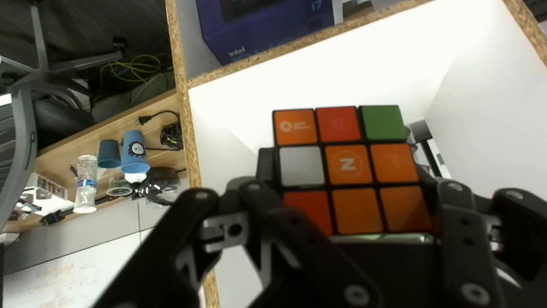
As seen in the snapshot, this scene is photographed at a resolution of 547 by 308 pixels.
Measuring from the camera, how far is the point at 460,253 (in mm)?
80

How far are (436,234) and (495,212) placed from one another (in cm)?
3.6

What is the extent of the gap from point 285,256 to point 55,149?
3.869 feet

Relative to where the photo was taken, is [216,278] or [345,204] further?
[216,278]

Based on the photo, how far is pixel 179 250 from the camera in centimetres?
8.7

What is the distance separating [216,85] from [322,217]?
21.9 centimetres

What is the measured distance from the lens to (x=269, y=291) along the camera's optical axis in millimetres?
78

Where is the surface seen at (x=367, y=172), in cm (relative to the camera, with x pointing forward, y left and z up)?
(13.3, -3.9, -0.7)

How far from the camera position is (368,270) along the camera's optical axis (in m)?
0.084

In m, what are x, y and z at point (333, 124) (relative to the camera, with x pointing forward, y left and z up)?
(0.147, -0.027, 0.015)

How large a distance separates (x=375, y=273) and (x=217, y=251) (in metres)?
0.060

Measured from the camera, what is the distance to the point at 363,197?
0.127 m

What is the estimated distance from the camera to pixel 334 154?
0.138m

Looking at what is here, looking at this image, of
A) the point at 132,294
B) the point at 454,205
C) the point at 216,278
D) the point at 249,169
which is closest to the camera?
the point at 132,294

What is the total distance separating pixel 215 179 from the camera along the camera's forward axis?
295 millimetres

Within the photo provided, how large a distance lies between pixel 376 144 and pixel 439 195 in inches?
1.44

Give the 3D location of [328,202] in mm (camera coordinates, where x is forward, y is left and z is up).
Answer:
(127, -22, -19)

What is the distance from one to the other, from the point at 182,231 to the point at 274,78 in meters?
0.246

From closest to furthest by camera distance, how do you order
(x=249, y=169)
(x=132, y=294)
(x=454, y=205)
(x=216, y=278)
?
1. (x=132, y=294)
2. (x=454, y=205)
3. (x=216, y=278)
4. (x=249, y=169)

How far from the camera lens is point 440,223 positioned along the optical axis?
95 mm

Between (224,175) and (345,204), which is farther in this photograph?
(224,175)

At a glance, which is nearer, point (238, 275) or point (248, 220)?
point (248, 220)

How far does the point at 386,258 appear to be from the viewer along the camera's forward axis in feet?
0.291
